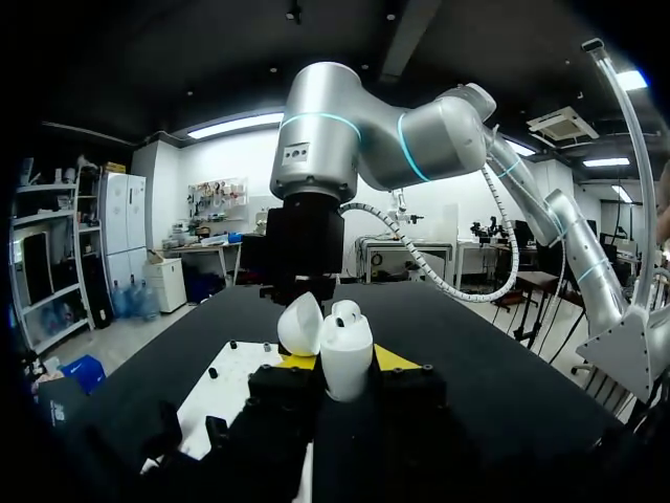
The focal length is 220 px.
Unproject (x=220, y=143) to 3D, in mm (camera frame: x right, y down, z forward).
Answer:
(-2142, -1990, 2774)

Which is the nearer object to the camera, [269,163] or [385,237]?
[385,237]

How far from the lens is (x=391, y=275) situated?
114.11 inches

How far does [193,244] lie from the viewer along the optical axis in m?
2.506

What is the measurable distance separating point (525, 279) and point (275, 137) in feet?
11.399

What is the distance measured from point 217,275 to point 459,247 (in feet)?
10.903

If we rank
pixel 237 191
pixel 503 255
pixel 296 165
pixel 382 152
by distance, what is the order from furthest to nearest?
pixel 237 191 → pixel 503 255 → pixel 382 152 → pixel 296 165

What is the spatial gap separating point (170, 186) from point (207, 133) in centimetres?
113.5

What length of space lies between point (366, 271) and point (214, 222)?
248.2 cm

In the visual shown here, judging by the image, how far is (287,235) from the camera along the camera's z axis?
0.662ft

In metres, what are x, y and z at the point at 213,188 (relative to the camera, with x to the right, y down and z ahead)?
(-2.172, -1.199, 2.857)

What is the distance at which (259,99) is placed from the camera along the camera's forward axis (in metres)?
2.233

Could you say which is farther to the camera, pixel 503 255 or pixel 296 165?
pixel 503 255

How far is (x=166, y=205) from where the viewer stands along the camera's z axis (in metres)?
2.614

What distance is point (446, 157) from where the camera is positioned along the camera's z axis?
0.191 meters

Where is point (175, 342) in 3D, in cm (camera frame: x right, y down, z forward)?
(-32.9, 14.7, 29.9)

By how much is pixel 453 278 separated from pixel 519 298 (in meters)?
1.043

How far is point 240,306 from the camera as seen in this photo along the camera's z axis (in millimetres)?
502

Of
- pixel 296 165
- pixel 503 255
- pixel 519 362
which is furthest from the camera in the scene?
pixel 503 255

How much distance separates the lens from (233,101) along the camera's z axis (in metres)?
2.133

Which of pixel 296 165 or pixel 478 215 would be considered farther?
pixel 478 215

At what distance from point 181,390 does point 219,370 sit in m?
0.068

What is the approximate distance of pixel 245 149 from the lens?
111.57 inches
